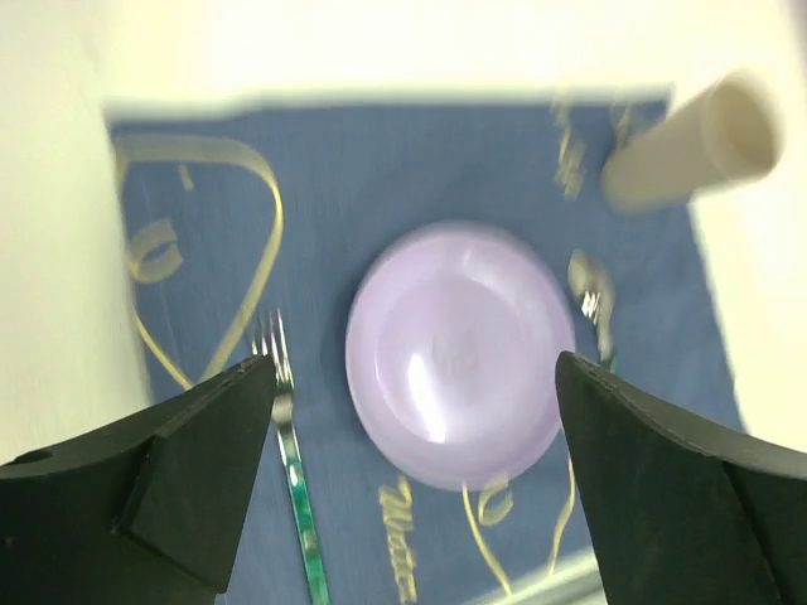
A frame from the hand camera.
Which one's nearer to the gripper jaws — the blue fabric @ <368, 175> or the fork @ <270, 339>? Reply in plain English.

Of the blue fabric and the fork @ <270, 339>, the manipulator's fingertips sit nearer to the fork.

